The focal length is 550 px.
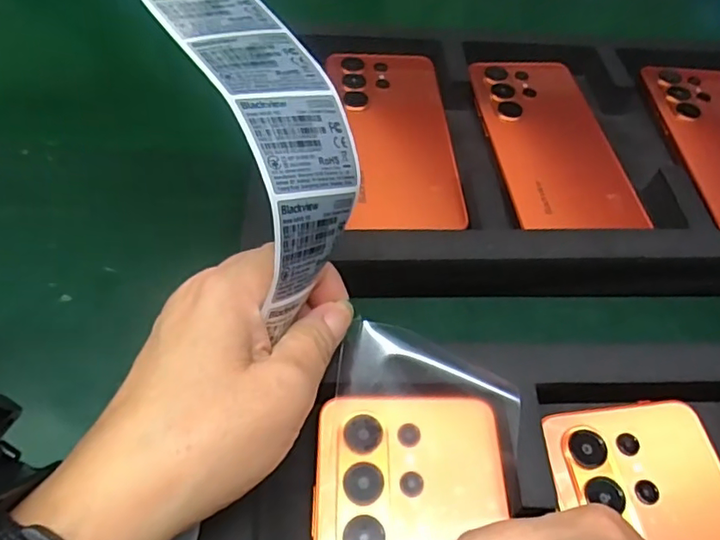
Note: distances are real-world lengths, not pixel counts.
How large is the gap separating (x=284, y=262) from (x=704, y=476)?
0.656ft

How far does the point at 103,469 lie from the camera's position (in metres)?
0.153

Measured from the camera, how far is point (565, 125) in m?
0.354

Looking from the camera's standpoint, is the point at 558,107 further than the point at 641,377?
Yes

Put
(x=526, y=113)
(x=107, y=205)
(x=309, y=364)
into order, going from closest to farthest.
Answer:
(x=309, y=364), (x=107, y=205), (x=526, y=113)

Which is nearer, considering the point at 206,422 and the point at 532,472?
the point at 206,422

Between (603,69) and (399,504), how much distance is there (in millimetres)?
329

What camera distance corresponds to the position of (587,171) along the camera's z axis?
330 mm

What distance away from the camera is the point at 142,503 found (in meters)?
0.149

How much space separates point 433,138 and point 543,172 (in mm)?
71

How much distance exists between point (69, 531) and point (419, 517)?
125mm

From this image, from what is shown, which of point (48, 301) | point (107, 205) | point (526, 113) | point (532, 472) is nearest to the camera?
point (532, 472)

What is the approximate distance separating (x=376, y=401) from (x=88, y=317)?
0.154 metres

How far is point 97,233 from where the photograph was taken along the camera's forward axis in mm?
314

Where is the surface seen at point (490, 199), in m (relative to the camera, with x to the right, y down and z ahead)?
(0.076, -0.041, 0.314)

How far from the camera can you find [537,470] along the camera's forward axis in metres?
0.216

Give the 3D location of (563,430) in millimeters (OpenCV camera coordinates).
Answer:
(89, 70, 236)

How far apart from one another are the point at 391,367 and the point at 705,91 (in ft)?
1.100

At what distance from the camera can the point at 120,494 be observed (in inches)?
5.85

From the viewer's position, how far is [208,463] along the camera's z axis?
0.513 feet

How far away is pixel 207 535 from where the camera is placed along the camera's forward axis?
197 millimetres

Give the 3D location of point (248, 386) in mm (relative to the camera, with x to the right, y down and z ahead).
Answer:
(-33, 35, 167)

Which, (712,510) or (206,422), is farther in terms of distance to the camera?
(712,510)
